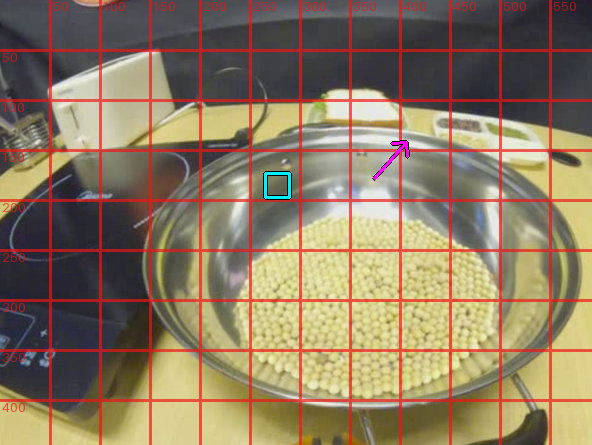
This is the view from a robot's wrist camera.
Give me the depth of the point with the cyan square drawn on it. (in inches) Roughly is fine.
The camera is 13 inches from the point with the cyan square drawn on it.
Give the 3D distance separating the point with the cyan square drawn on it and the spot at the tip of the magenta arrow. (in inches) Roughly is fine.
It's about 5 inches.
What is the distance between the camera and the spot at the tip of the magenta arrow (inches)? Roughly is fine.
The camera is 13 inches from the spot at the tip of the magenta arrow.
